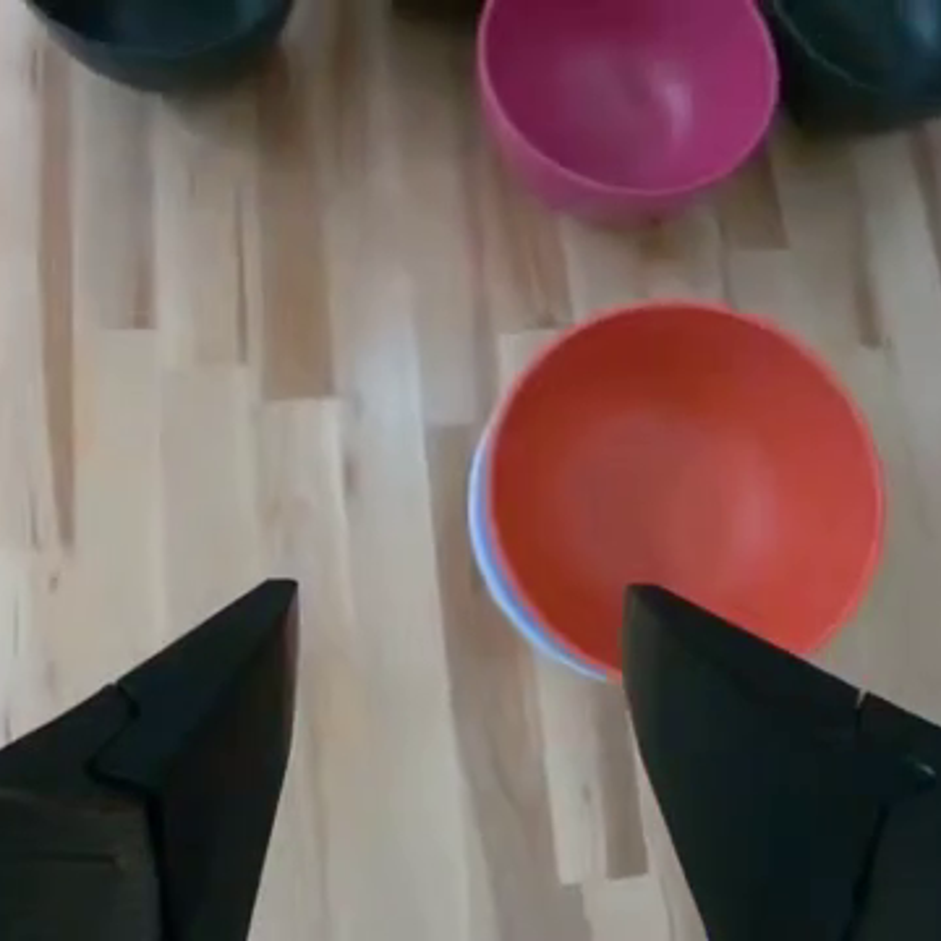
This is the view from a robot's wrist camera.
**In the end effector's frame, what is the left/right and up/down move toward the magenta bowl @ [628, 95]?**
right by 4.6 inches / up by 3.8 inches

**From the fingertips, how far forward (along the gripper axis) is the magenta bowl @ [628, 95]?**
16.5 inches

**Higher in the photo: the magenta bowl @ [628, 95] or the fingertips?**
the magenta bowl @ [628, 95]

